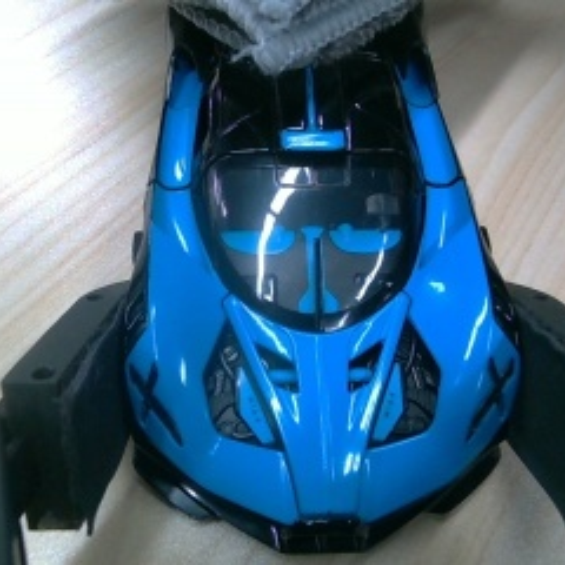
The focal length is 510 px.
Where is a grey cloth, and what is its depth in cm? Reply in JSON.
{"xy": [290, 34], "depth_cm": 7.8}
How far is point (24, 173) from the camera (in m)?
0.134
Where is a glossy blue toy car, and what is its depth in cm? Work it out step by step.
Position in the image: (321, 335)
Edges: (133, 282), (502, 282)
Size in the image = 502 - 133 = 369 px
Actual size ~ 5.9 cm
Distance from the camera = focal length * actual size / size in the image = 510 * 5.9 / 369 = 8.2 cm
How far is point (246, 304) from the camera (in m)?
0.079
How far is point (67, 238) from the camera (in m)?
0.124
